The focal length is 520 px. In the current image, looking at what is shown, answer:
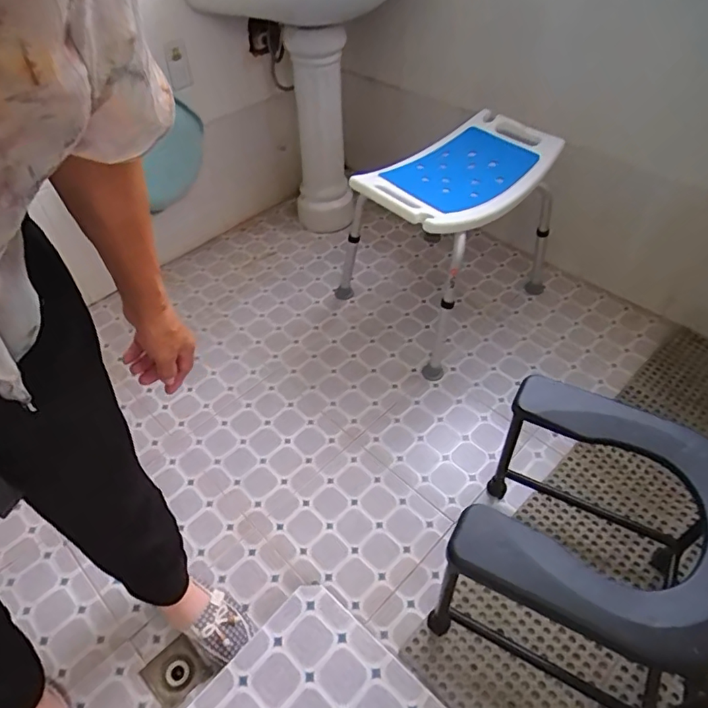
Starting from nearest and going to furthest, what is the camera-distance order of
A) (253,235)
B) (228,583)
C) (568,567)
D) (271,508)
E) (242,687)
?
(568,567), (242,687), (228,583), (271,508), (253,235)

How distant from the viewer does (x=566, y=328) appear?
1.543m

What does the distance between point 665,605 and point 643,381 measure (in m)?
0.854

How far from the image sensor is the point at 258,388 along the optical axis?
1376 mm

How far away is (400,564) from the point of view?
1.077m

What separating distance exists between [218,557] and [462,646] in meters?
0.508

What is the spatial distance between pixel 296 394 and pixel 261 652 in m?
0.627

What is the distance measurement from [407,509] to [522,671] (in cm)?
36.1

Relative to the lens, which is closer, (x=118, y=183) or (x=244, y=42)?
(x=118, y=183)

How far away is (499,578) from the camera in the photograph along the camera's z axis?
667 mm

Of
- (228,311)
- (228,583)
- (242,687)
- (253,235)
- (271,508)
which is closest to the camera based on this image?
(242,687)

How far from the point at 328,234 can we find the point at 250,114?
55.9 cm

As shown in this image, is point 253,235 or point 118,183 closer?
point 118,183

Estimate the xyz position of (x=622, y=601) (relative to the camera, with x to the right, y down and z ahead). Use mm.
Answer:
(332, 306, 649)

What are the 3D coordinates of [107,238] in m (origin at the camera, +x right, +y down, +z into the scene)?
(-0.230, -0.108, 0.489)

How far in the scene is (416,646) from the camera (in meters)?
0.958

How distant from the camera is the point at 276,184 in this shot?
1.925m

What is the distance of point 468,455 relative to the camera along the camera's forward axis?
1.241 metres

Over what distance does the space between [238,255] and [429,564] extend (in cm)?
117.5

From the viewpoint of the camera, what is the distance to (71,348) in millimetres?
568

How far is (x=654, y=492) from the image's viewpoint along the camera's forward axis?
1.151m

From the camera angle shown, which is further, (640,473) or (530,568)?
(640,473)

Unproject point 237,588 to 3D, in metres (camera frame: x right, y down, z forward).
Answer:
(-0.232, 0.467, 1.043)
